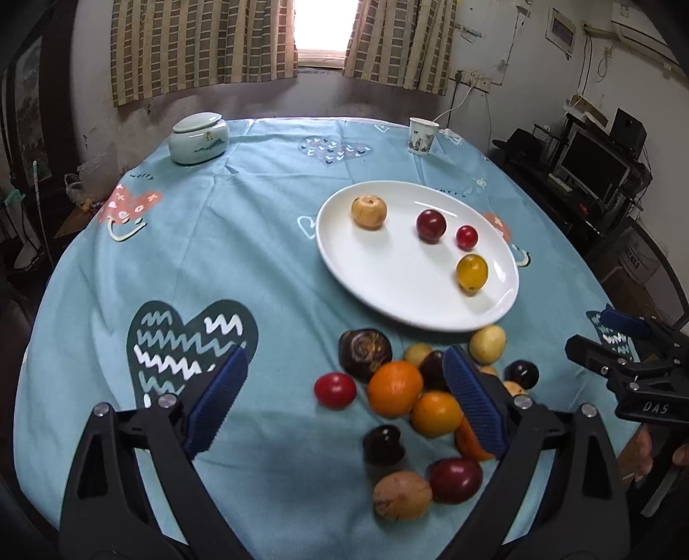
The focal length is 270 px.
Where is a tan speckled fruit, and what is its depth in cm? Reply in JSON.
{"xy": [369, 210], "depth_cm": 31.7}
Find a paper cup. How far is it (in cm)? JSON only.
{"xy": [422, 131], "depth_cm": 53.0}
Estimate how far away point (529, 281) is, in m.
0.315
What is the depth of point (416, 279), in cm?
28.9
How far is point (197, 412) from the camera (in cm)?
6.6
